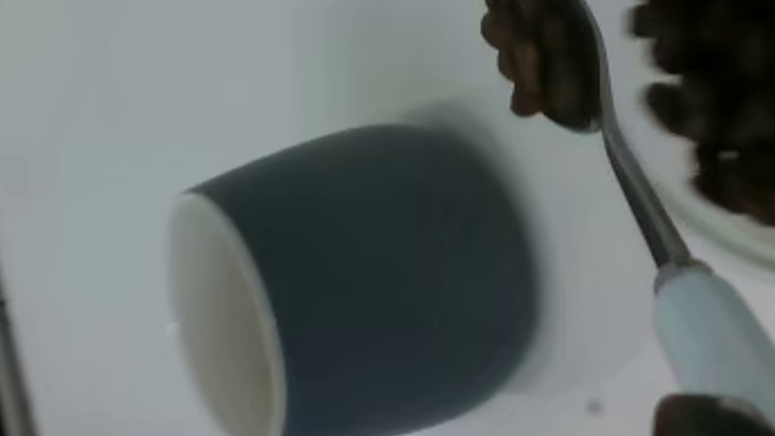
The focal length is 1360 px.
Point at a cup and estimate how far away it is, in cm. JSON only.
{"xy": [356, 284], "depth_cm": 36.3}
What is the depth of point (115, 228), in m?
0.71
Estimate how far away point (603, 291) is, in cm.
37.0
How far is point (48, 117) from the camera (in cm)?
78.2
